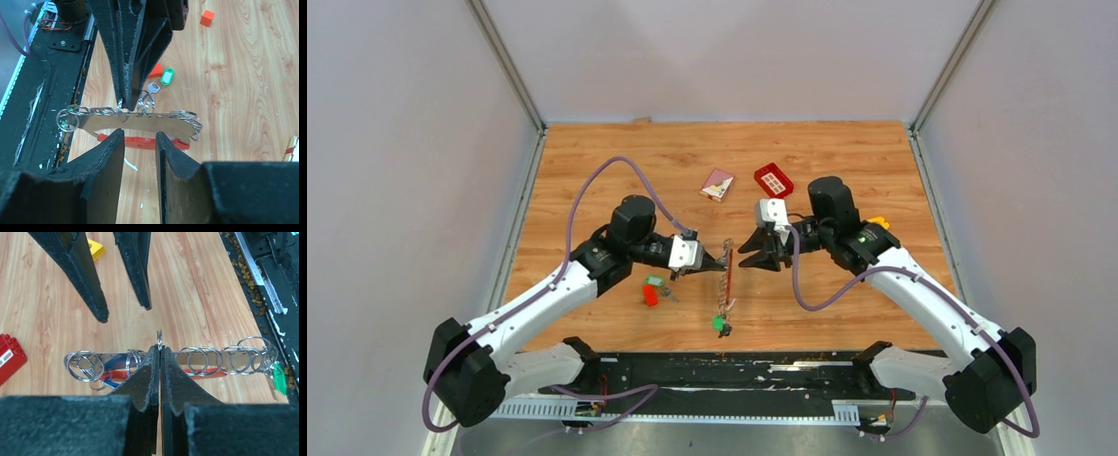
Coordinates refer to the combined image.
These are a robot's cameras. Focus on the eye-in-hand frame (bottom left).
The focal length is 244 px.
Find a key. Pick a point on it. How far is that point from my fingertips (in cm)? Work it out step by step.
Where the fingertips would meet: pixel (160, 351), depth ≈ 14.9 cm
Key: pixel (279, 378), depth ≈ 32.0 cm
Forward = object depth − fingertip depth = 32.0 − 14.9 = 17.1 cm
Right of the fingertips ≈ 15.5 cm
Down from the fingertips ≈ 5.6 cm
Total distance = √(forward² + right² + down²) = √(17.1² + 15.5² + 5.6²) = 23.7 cm
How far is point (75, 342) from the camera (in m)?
0.435
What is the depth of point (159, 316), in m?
0.411
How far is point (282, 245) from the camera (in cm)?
38.2
